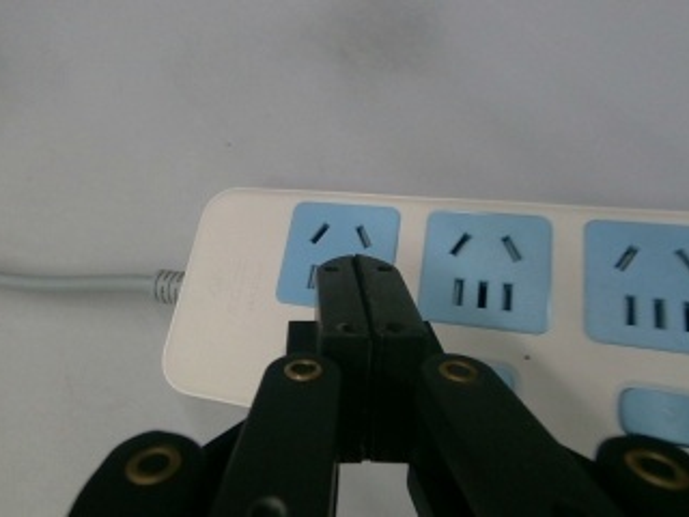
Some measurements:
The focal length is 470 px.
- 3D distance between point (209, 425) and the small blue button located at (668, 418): 13.1 centimeters
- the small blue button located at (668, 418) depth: 11.5 centimeters
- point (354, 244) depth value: 14.2 centimeters
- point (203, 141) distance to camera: 20.4 centimeters
